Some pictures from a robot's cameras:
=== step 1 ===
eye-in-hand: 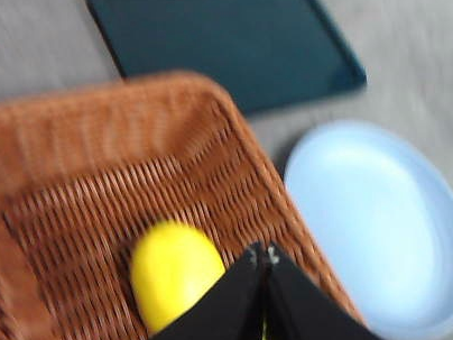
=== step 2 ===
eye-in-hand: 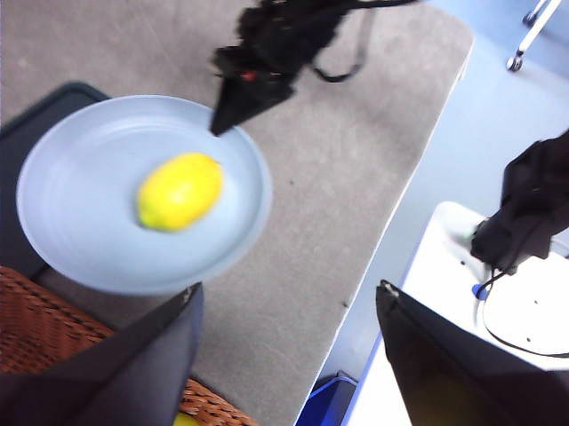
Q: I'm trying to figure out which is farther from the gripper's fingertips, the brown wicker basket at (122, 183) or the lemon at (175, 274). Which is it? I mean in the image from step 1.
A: the brown wicker basket
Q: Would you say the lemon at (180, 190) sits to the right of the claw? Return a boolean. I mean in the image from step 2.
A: false
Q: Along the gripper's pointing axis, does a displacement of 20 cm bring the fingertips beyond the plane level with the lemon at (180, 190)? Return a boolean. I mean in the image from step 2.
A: false
